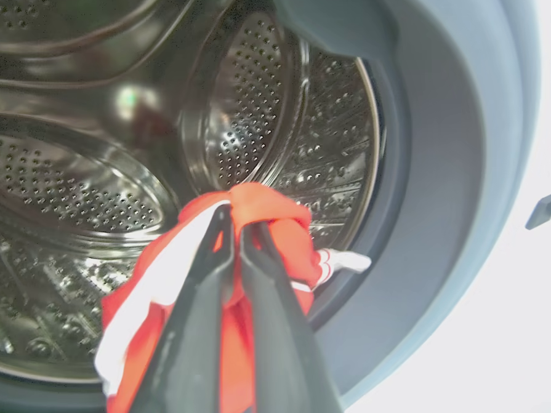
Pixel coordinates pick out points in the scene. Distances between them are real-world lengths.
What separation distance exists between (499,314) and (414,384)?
9.3 cm

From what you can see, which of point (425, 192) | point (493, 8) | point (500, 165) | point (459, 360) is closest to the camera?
point (493, 8)

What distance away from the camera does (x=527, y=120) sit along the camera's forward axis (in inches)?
5.21

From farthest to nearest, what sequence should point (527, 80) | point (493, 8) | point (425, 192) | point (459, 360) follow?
1. point (459, 360)
2. point (425, 192)
3. point (527, 80)
4. point (493, 8)

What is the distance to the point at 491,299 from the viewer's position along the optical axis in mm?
231

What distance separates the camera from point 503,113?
0.132 metres

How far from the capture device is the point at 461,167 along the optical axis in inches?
6.84

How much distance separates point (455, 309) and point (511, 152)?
0.124 m

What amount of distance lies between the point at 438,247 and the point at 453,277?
0.020 meters

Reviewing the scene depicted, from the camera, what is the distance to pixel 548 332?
0.840ft

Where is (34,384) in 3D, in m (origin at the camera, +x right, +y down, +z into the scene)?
(-0.165, 0.123, 0.192)

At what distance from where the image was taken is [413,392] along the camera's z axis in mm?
289

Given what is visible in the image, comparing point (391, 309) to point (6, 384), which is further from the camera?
point (391, 309)

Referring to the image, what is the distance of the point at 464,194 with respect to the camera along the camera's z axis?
0.182 meters

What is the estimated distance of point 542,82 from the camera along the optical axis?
0.122m

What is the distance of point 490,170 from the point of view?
0.517 feet

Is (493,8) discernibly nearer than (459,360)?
Yes

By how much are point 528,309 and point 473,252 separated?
110 mm

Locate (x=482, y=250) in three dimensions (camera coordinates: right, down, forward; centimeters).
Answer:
(12.2, 2.6, 19.3)

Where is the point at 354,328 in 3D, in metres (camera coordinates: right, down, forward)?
(0.065, 0.103, 0.269)

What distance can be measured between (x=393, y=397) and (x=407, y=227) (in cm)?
15.9

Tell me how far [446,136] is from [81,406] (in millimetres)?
295

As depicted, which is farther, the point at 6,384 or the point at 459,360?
the point at 459,360
